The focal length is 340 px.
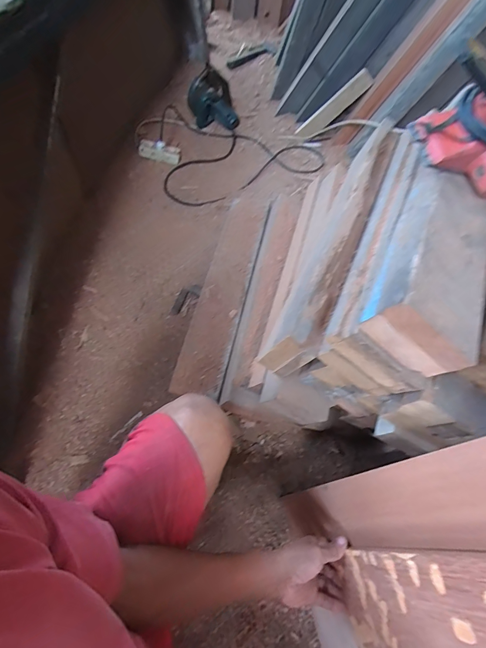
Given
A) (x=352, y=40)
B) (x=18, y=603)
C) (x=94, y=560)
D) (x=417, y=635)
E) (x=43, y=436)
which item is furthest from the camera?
(x=352, y=40)

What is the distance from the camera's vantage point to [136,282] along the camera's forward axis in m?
1.095

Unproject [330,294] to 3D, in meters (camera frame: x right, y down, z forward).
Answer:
(0.144, -0.049, 0.554)

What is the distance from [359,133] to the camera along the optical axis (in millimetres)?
1378

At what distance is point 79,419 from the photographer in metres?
0.843

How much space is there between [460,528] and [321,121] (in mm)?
1524

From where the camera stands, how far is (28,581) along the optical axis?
0.713 feet

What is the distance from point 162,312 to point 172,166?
693mm

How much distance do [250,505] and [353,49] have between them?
5.314ft

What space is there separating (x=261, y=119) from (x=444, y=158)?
1.297 metres

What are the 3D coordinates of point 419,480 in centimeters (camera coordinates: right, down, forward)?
(21.2, 18.8, 40.4)

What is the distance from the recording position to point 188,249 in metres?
1.152

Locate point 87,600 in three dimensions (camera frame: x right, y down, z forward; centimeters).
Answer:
(-12.7, 22.5, 27.4)

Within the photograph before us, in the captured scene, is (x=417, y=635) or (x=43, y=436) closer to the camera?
(x=417, y=635)

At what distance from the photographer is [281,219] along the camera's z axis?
0.997 meters

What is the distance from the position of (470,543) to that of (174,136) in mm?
1630

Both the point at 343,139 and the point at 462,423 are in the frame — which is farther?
the point at 343,139

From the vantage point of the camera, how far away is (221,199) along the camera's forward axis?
1.277 metres

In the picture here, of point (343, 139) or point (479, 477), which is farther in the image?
point (343, 139)

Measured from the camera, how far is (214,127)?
1.531m

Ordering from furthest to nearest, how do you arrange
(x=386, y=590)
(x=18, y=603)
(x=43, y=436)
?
(x=43, y=436) > (x=386, y=590) > (x=18, y=603)

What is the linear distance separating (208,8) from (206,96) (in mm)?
1066

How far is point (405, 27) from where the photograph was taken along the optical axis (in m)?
1.197
